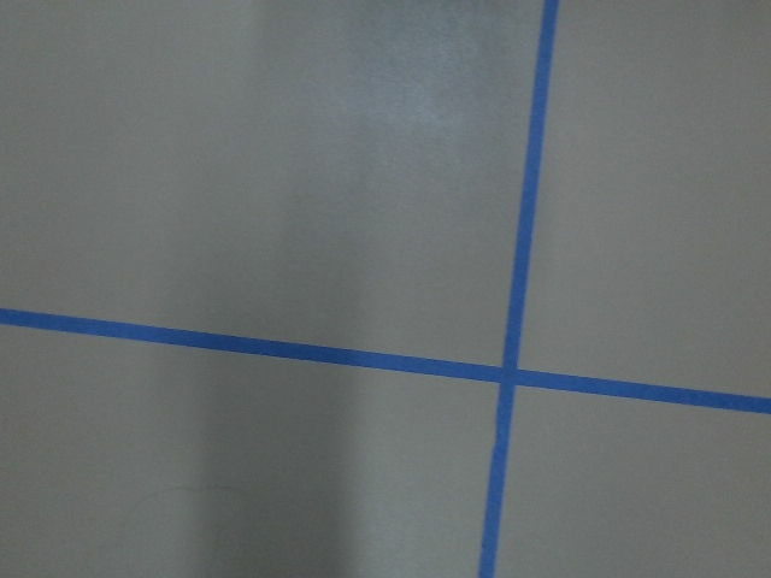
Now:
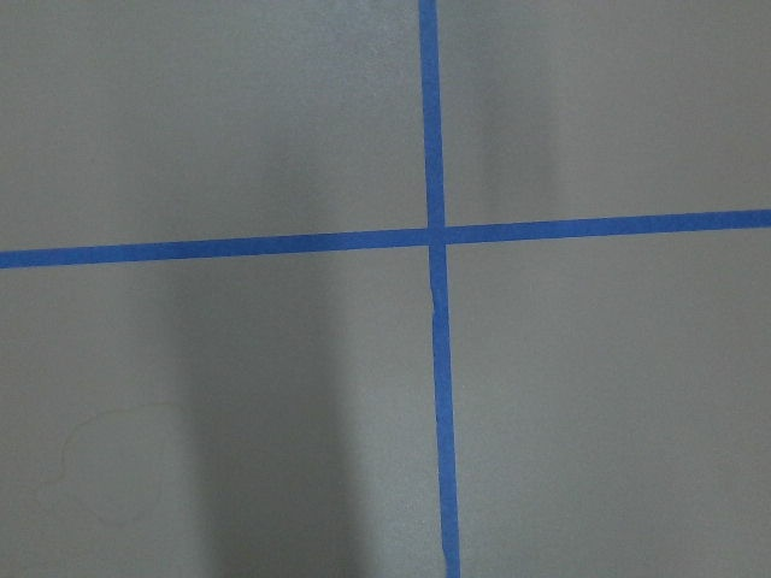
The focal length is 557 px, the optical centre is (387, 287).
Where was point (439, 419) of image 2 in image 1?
[484, 546]
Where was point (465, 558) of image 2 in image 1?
out of view
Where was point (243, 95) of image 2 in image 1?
[359, 224]
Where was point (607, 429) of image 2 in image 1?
out of view
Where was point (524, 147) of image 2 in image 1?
[595, 312]
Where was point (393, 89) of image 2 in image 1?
[490, 242]
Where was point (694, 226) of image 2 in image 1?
[734, 407]
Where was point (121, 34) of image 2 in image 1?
[263, 153]
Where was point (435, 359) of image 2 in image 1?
[489, 488]
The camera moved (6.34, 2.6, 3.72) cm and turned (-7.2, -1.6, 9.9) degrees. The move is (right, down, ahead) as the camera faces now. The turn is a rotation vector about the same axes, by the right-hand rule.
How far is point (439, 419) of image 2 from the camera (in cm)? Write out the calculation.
In image 1: (484, 546)
Lens distortion: small
Corrected for the turn = (484, 546) rotated by (7.2, 1.6, -9.9) degrees = (531, 446)
Disparity in x = 531 - 439 = 92 px
Pixels from centre = 531 - 387 = 144 px
Depth = (focal length * move right - pixels from centre * move ahead) / disparity = (557 * 6.34 - 144 * 3.72) / 92 = (3531.38 - 535.68) / 92 = 2995.7 / 92 = 32.6 cm
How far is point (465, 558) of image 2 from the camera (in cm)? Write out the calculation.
In image 1: out of view, so can't triangulate
Estimated depth ~ 32.8 cm
